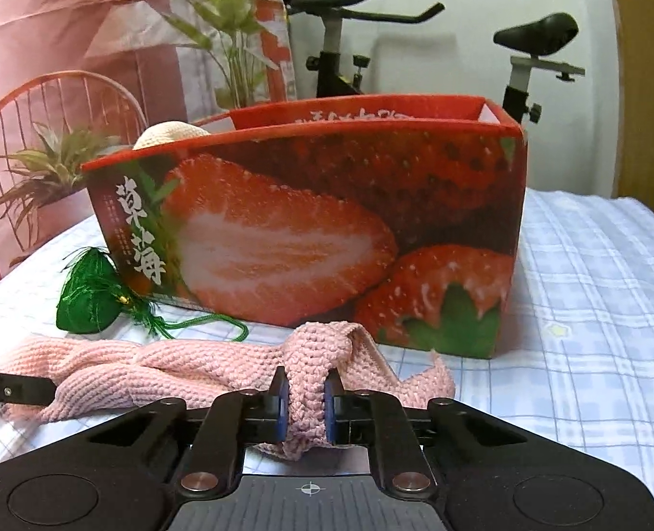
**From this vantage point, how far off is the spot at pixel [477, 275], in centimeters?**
16.7 cm

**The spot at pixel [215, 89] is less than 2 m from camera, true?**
yep

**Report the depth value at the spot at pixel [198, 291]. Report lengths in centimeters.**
25.0 cm

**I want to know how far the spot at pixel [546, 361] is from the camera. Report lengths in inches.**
6.9 in

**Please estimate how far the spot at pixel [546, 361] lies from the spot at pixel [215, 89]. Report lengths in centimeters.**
88.8 cm

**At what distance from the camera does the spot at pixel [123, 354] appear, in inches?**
7.0 in

